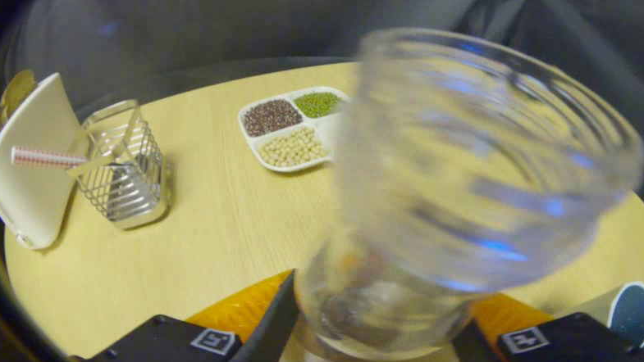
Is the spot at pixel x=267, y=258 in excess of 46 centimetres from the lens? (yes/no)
no
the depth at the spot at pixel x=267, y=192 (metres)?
approximately 0.264 metres
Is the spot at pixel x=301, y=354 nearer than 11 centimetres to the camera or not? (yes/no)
no
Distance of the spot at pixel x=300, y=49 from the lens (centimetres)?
approximately 55.1 centimetres
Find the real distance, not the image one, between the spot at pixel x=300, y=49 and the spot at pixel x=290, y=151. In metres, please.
approximately 0.406 metres
